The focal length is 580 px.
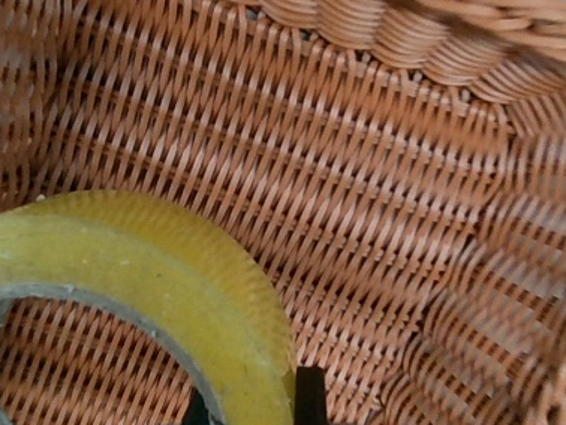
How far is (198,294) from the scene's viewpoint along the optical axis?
12.0 centimetres

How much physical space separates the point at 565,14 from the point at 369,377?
0.164 m

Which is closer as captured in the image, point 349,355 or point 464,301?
point 464,301

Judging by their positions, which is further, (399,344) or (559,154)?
(399,344)

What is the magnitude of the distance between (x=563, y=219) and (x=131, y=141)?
0.156 m

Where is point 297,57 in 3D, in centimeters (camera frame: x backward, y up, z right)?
(-20.6, 5.6, 0.5)

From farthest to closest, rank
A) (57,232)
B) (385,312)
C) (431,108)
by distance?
(385,312), (431,108), (57,232)

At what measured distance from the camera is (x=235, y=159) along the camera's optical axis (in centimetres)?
22.0

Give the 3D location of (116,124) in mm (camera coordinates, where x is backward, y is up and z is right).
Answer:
(-220, 33, -63)

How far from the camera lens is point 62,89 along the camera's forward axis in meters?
0.217

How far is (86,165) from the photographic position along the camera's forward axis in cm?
22.6

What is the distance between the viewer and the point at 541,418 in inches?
7.02

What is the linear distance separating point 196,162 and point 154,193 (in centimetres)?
2.1

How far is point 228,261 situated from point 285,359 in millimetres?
27

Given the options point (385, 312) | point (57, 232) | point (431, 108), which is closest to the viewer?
point (57, 232)

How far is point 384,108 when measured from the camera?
210 mm

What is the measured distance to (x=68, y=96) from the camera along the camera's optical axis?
0.219 m

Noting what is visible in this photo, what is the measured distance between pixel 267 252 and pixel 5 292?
123mm

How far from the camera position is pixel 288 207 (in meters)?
0.227

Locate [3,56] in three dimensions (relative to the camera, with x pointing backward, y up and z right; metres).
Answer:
(-0.195, 0.053, -0.094)

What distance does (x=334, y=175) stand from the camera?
221 millimetres

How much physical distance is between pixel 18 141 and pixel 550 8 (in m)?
0.185
